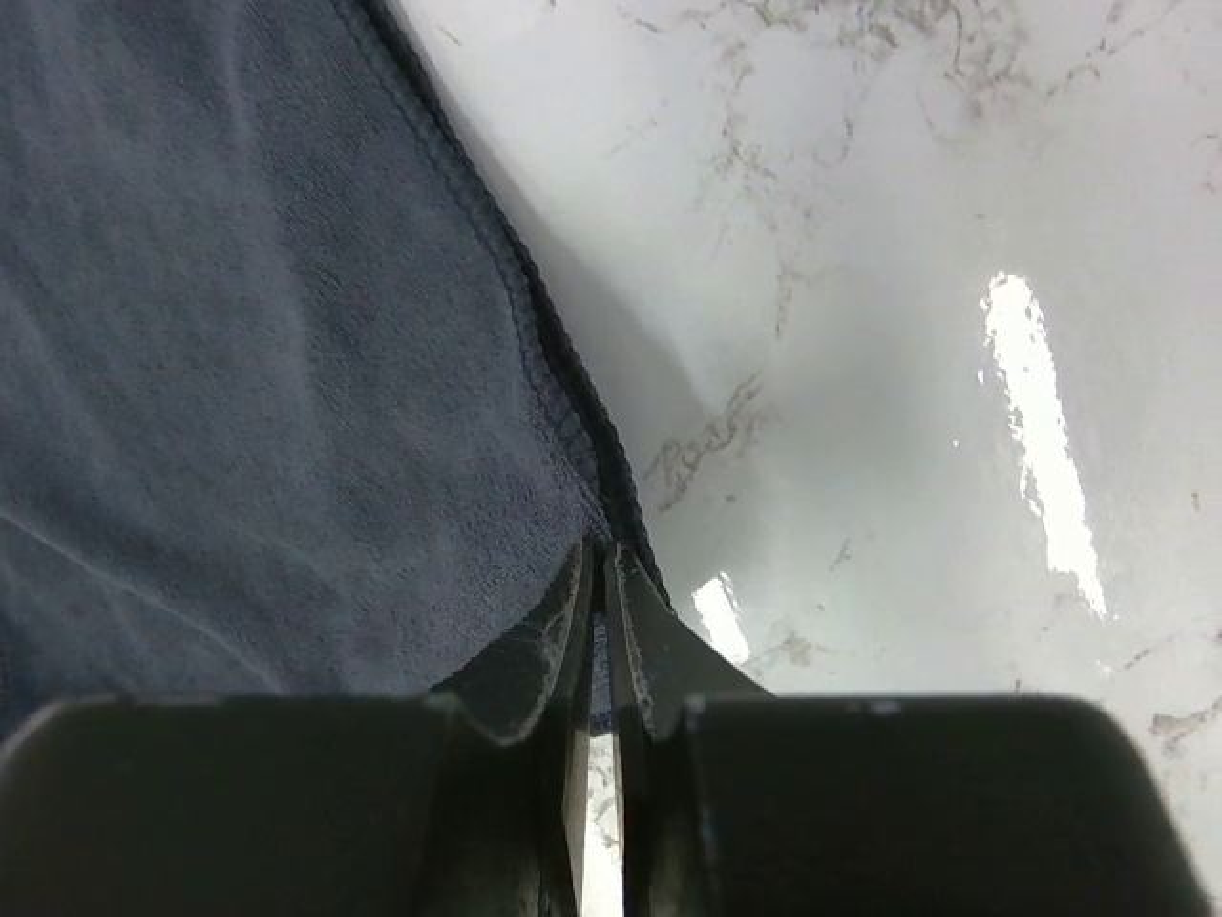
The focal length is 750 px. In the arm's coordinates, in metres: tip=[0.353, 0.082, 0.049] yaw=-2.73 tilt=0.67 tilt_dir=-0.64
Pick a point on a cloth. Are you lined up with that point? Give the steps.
Cloth: at (312, 449)
Spot straight below the gripper: (644, 515)
Offset right in the image ≈ -0.098 m
Offset up in the image ≈ 0.007 m
Image right, in the arm's axes = (cos(yaw), sin(yaw)) = (cos(-2.73), sin(-2.73)) = (-0.916, -0.400)
Image up, in the arm's axes = (-sin(yaw), cos(yaw)) = (0.400, -0.916)
Move = offset right * image right + offset up * image up = -0.098 * (-0.916, -0.400) + 0.007 * (0.400, -0.916) = (0.093, 0.033) m
Goal = tip + move = (0.353, 0.082) + (0.093, 0.033) = (0.446, 0.115) m
Distance to move = sqrt(0.093^2 + 0.033^2) = 0.099 m
Lined up (within 0.02 m)? 0.099 >= 0.02, so no
